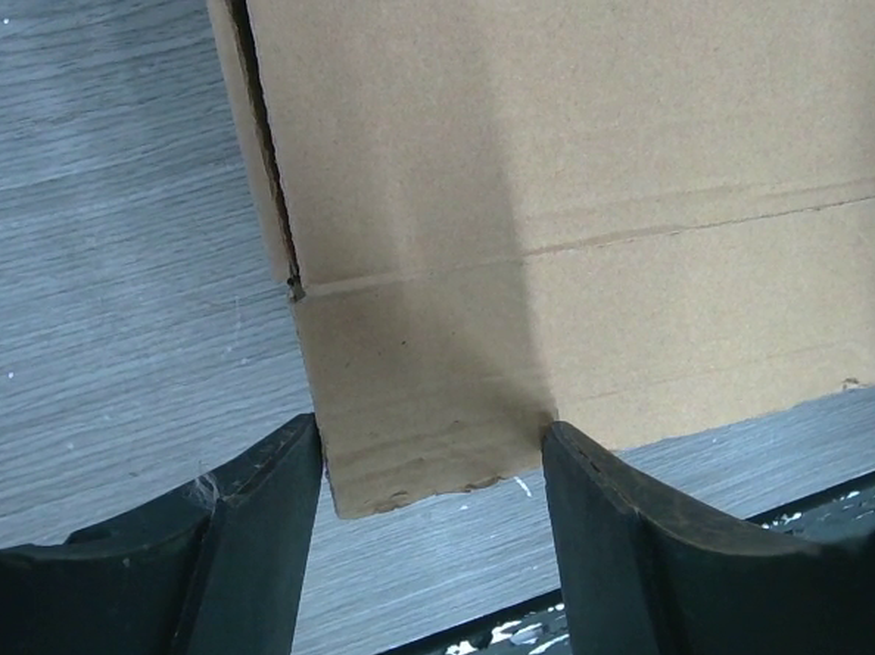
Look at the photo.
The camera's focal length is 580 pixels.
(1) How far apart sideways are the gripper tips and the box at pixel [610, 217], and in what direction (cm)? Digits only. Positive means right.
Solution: 4.4
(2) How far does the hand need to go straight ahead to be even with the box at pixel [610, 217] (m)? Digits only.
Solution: 0.031
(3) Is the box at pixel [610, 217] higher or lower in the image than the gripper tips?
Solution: higher
